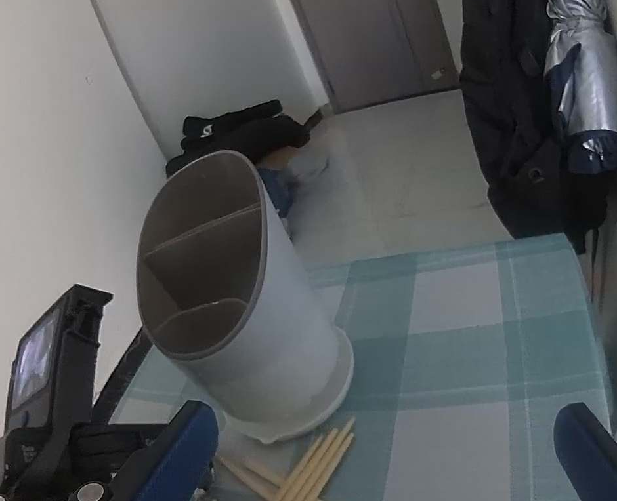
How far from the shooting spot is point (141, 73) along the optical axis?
1332 millimetres

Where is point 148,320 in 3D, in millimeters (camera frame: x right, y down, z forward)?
(-108, 44, 252)

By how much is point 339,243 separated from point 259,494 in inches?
41.85

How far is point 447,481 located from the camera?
194 millimetres

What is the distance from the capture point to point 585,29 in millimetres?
277

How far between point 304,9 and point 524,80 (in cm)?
232.7

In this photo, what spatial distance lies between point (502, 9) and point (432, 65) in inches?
84.46

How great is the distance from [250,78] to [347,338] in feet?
6.357

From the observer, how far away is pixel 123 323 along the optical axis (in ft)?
3.888

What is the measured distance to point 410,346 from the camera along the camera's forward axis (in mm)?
293

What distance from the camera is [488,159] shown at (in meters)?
0.461

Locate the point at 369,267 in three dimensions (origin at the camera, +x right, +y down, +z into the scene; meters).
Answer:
(0.061, 0.017, 0.398)

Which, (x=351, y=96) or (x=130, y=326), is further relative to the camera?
(x=351, y=96)

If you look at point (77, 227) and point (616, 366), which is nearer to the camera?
point (616, 366)

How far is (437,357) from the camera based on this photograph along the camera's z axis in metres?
0.273

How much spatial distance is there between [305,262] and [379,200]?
1.173 feet

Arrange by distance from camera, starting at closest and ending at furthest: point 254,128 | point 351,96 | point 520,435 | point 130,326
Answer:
point 520,435
point 130,326
point 254,128
point 351,96

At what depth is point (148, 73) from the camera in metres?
1.361

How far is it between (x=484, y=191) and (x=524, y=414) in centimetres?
111.1

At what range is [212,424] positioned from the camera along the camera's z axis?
0.339 ft

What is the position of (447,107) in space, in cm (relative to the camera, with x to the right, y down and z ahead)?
(71.7, -79.3, 200.7)

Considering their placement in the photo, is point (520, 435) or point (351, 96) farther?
point (351, 96)

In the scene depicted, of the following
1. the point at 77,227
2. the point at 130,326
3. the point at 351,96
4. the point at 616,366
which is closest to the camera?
the point at 616,366
